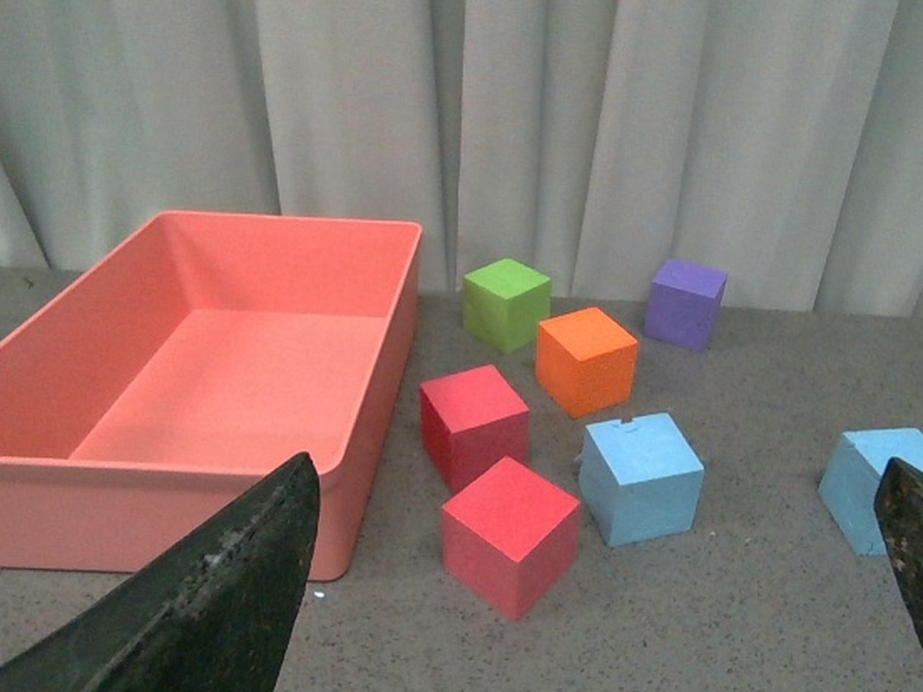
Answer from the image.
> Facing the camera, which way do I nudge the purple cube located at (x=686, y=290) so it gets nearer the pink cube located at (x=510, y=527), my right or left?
right
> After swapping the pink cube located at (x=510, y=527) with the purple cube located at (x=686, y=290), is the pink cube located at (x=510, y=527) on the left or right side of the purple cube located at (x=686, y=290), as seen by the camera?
right
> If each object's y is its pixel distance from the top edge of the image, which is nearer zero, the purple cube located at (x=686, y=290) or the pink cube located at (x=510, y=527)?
the purple cube
